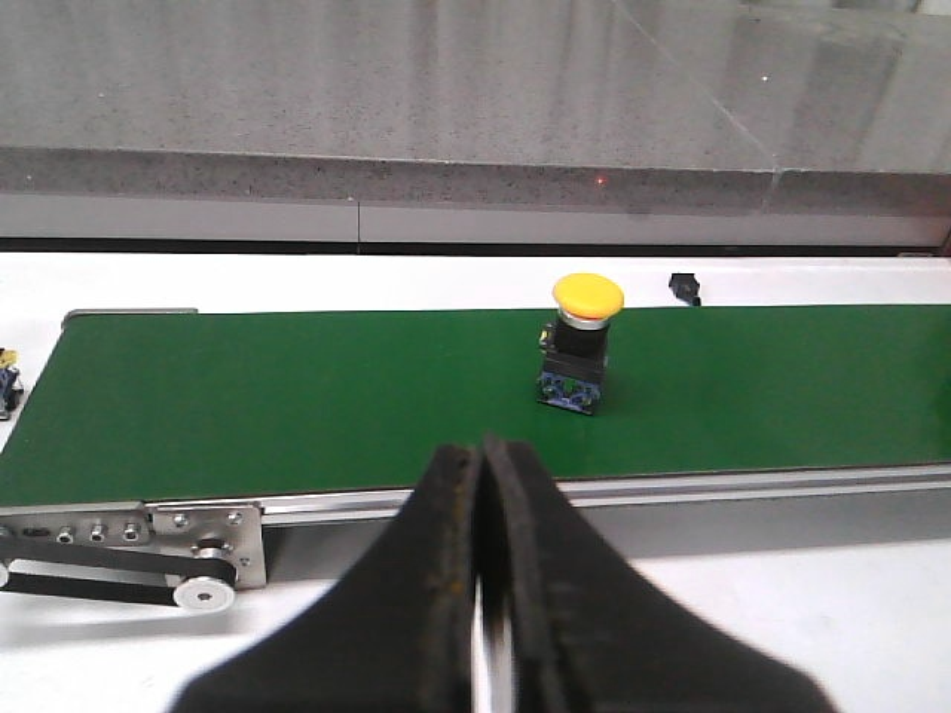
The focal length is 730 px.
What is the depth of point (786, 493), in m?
0.41
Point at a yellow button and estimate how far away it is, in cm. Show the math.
Pixel: (586, 296)
Opposite edges: (554, 296), (623, 296)
Apparent size = 623 - 554 = 69 px
Actual size ≈ 3.7 cm
Distance from the camera = focal length × actual size / apparent size = 730 × 3.7 / 69 = 39.1 cm
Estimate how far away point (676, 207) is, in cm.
67.1
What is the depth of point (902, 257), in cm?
73.0
